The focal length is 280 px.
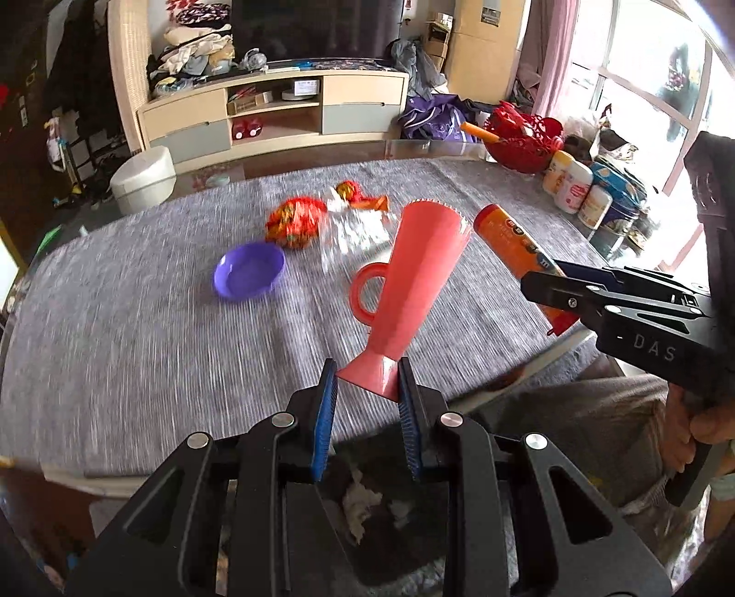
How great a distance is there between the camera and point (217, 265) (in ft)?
0.865

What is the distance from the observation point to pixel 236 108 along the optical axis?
1124 millimetres

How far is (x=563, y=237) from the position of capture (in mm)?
386

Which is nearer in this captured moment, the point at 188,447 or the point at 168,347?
the point at 188,447

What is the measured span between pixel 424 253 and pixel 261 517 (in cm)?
10.8

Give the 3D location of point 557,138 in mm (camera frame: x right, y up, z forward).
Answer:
(407, 338, 436)

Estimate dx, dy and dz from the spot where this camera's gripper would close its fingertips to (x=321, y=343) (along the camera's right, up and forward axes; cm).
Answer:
(-3.9, -0.5, 10.4)

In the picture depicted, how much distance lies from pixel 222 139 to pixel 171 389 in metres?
1.478

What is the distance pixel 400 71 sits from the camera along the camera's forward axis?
1.275 m

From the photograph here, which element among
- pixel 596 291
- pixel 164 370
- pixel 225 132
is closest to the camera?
pixel 596 291

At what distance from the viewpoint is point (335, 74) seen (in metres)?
1.117

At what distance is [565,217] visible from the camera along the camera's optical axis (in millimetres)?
437

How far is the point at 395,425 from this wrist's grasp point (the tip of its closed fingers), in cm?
9.5

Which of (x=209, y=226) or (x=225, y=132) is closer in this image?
(x=209, y=226)

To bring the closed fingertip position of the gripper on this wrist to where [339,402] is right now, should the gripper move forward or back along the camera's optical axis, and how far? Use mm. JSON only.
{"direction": "forward", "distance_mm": 72}

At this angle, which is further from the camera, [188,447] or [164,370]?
[164,370]

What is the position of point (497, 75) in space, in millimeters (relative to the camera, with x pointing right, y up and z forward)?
(863, 1470, 1308)

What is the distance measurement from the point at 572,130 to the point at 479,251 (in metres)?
0.610

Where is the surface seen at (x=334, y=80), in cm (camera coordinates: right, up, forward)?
(-17.3, 111.3, 114.6)

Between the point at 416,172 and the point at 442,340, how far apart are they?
0.331 m

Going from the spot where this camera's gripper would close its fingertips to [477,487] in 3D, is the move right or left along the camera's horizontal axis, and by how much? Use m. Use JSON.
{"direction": "right", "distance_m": 0.025}

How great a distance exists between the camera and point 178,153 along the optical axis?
3.641ft

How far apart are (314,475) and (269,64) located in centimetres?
191.4

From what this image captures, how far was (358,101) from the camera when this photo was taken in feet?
4.203

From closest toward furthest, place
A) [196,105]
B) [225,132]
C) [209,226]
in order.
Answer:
[209,226], [196,105], [225,132]

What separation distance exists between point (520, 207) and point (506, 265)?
1.105 feet

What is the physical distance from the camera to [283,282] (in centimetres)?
27.3
